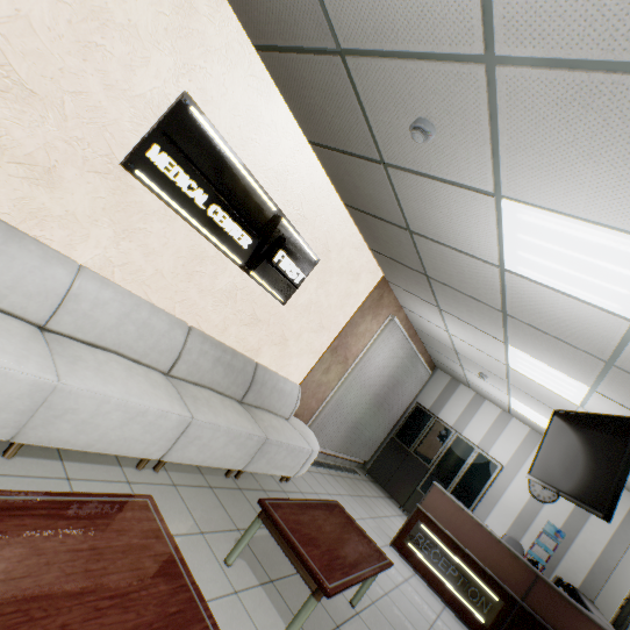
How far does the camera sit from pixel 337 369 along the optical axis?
651 cm

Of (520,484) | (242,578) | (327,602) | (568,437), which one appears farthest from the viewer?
(520,484)

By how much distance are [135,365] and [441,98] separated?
3008 mm

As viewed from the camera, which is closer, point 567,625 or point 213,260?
point 213,260

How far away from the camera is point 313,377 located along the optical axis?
6.03 metres

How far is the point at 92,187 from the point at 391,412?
26.2 feet

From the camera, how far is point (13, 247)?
229 cm

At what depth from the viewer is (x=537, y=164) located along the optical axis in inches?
82.7

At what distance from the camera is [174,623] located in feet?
4.93

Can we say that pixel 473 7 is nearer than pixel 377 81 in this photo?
Yes

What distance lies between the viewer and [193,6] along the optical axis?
96.8 inches

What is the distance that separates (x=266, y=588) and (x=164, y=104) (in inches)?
150

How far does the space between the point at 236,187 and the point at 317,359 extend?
3269 mm

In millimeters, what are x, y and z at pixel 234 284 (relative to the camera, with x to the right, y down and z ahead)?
(-881, -342, 3974)

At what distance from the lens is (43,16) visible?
199 centimetres

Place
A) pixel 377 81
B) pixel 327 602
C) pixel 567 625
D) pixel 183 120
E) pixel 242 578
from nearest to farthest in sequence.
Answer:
pixel 377 81 < pixel 183 120 < pixel 242 578 < pixel 327 602 < pixel 567 625

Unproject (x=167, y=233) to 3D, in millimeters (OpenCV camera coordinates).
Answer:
(-1293, -723, 3168)

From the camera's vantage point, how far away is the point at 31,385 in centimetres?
211

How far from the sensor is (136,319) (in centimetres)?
312

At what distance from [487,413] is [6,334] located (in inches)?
378

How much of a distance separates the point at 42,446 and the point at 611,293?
4117 mm

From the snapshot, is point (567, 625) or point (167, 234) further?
point (567, 625)

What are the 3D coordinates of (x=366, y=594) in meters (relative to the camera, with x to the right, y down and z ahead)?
(0.53, 2.94, 4.15)
